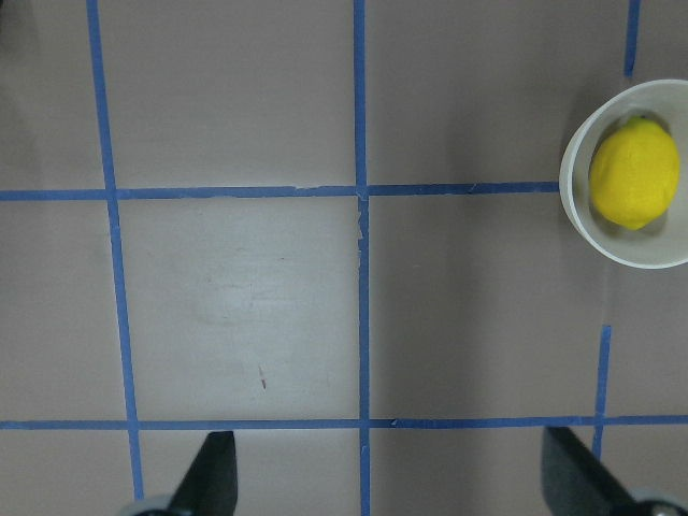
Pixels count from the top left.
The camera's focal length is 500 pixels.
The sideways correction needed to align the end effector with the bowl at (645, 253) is 9.7 in to the right.
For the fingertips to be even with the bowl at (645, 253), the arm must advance 11.2 in.
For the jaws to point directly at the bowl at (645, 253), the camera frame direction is up.
